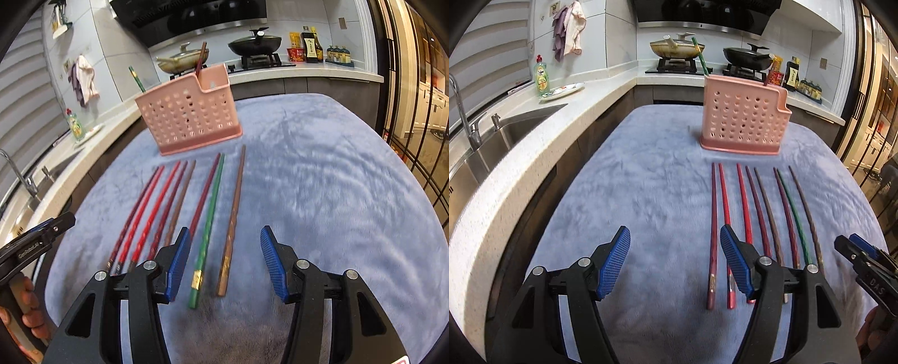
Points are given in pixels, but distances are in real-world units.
Prompt: Can you estimate how far the spot at pixel (x=677, y=63) is from the spot at pixel (x=548, y=242)? Use a full sentence.
Response: The real-world distance between the spot at pixel (x=548, y=242) and the spot at pixel (x=677, y=63) is approximately 106 centimetres.

Prompt: Give me the range from the camera to the spot at pixel (x=781, y=197). Use a full sentence.
Response: The estimated depth of the spot at pixel (x=781, y=197) from the camera is 25 centimetres.

Prompt: Does the spot at pixel (x=675, y=233) lie beyond 10 centimetres of the camera?
Response: yes

Prompt: Estimate depth: the spot at pixel (x=548, y=242). Use a full sentence.
Response: In this image, the depth of the spot at pixel (x=548, y=242) is roughly 18 centimetres.

Prompt: Range to the spot at pixel (x=817, y=217)? Use a full sentence.
Response: Seen from the camera, the spot at pixel (x=817, y=217) lies at a depth of 21 centimetres.

